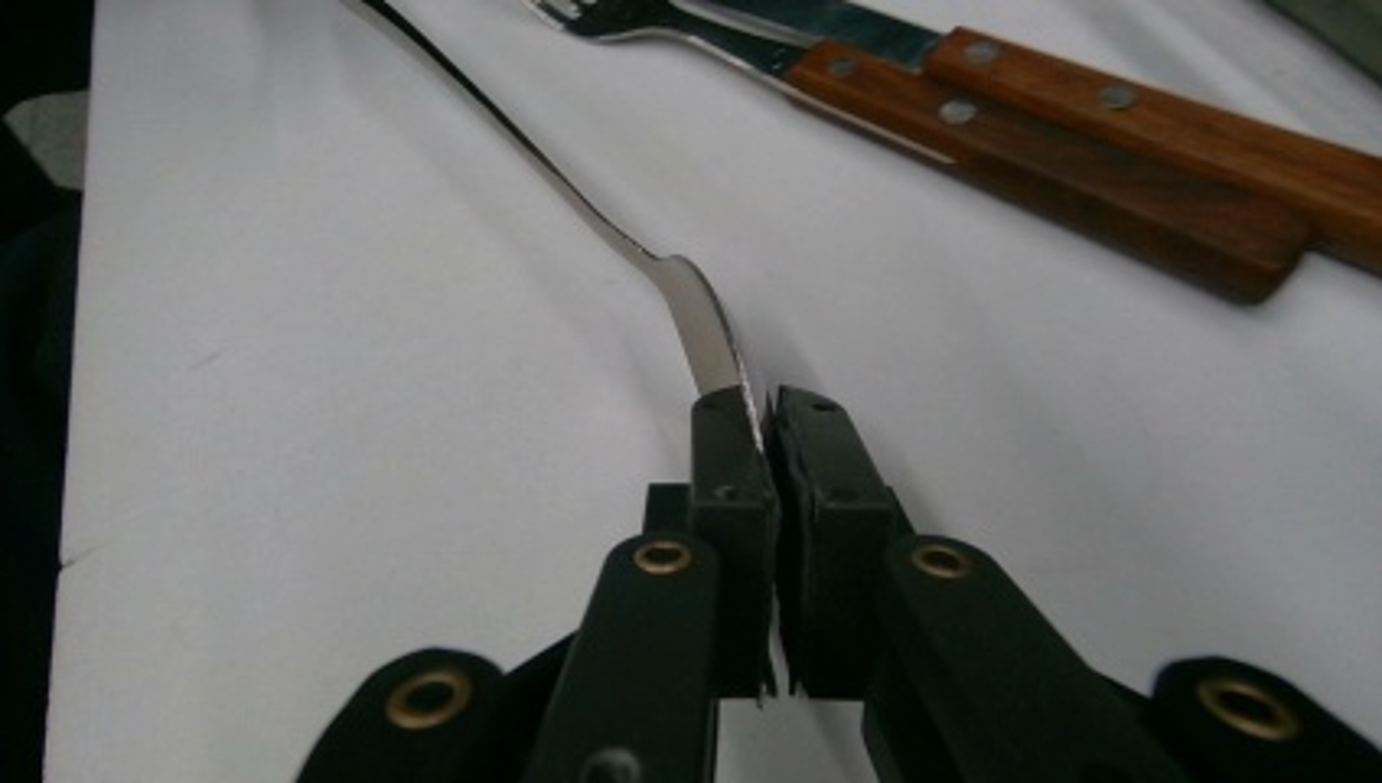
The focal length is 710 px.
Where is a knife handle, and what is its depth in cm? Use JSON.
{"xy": [1207, 230], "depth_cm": 11.6}
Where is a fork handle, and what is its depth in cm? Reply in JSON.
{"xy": [1178, 181], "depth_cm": 12.0}
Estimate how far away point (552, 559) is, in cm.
11.8
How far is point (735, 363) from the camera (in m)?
0.106
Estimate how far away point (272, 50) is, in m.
0.199
